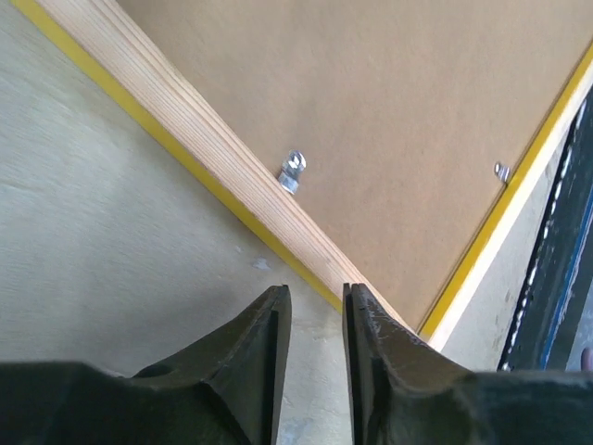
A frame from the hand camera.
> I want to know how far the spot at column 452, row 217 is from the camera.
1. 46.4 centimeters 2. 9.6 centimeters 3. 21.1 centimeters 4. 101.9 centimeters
3.
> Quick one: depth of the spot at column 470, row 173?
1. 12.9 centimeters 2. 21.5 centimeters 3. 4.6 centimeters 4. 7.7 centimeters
2.
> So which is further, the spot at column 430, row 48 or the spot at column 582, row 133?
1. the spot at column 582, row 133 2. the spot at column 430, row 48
1.
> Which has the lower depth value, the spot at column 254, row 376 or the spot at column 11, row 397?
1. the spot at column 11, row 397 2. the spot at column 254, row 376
1.
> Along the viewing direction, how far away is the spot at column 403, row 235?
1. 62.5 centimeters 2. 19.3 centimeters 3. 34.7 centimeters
2.
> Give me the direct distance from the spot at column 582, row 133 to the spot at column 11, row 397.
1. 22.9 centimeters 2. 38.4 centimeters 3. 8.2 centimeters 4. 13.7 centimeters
2.
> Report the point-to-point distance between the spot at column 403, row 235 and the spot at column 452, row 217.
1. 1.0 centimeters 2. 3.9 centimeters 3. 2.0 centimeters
2.
